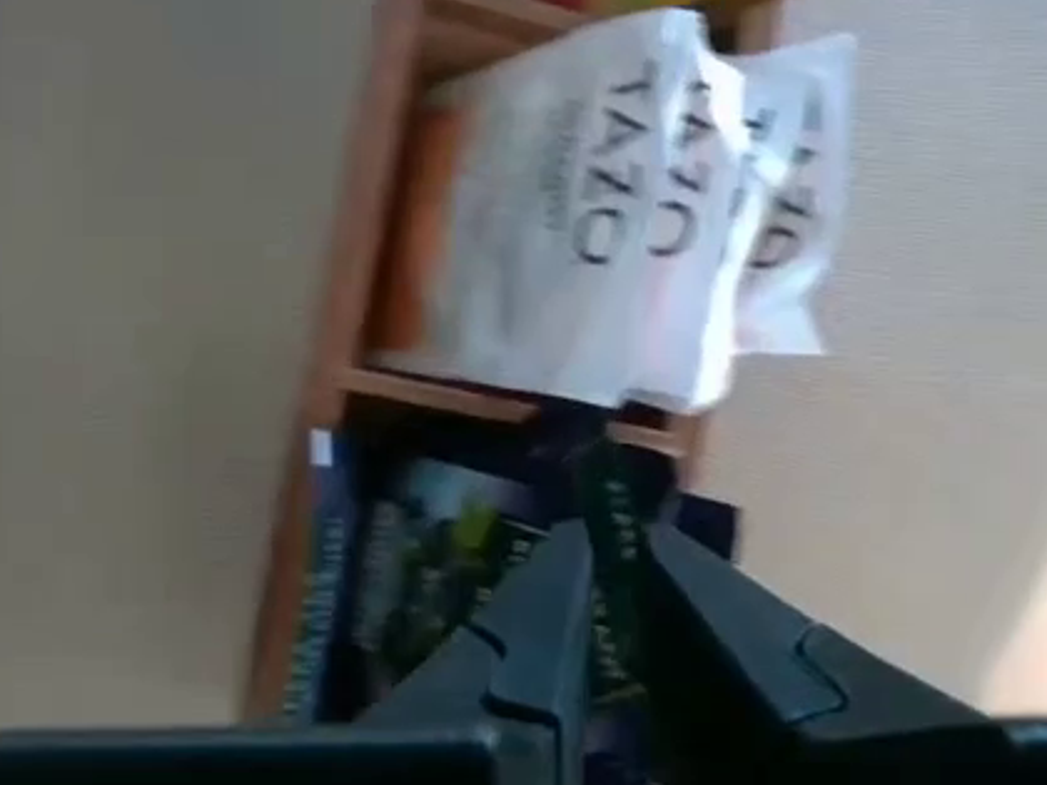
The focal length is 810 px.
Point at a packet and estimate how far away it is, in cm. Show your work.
Pixel: (517, 300)
Edge pixels: (501, 384), (567, 37)
Span in the image = sqrt((567 - 501)^2 + (384 - 37)^2) = 353 px
Actual span: about 6.4 cm
Depth = focal length * actual span / span in the image = 810 * 6.4 / 353 = 14.7 cm
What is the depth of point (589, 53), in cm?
14.1
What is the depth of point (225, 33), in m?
0.188
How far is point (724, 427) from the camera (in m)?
0.210
